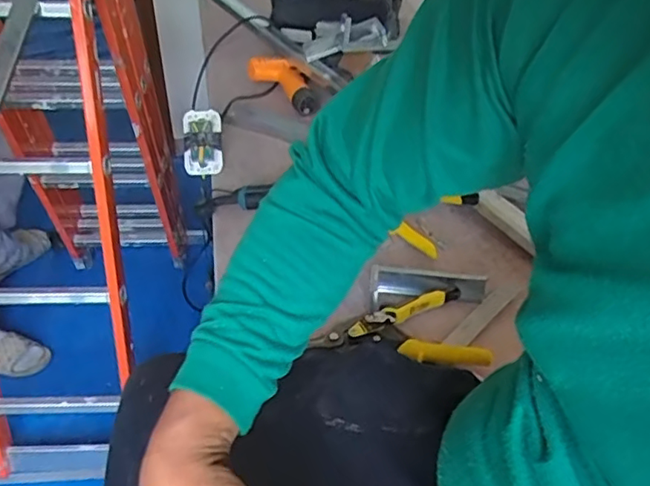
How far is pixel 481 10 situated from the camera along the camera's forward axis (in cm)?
27.9

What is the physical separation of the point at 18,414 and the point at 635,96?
1366mm

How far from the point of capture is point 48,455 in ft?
4.144

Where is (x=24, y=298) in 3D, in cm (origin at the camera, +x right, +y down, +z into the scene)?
(-58.7, 10.9, 111.1)

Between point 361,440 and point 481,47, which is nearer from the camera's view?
point 481,47

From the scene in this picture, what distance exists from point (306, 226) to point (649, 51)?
0.241 metres

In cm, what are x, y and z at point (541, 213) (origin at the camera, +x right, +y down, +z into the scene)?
(11.5, -1.6, 31.0)

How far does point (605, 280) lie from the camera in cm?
25.3

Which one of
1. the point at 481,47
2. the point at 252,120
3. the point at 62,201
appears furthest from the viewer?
the point at 62,201

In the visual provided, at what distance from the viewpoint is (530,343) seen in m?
0.310

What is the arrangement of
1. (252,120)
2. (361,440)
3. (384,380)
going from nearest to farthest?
(361,440), (384,380), (252,120)

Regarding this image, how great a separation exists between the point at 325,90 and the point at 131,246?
0.798m

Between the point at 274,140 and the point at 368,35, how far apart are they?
1.005 ft

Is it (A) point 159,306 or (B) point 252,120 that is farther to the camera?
(A) point 159,306

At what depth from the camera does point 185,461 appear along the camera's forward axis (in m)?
0.327

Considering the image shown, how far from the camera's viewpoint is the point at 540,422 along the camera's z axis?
0.998 ft

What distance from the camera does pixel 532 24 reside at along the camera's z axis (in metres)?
0.257

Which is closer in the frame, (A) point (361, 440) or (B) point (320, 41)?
(A) point (361, 440)

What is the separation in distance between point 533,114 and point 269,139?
84.0cm

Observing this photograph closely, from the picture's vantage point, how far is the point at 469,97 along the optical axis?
31.3 cm

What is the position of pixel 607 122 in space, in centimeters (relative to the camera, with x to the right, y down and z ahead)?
(11.7, -5.0, 24.4)

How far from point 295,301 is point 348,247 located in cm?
6.1

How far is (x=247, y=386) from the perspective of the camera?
37.8 centimetres
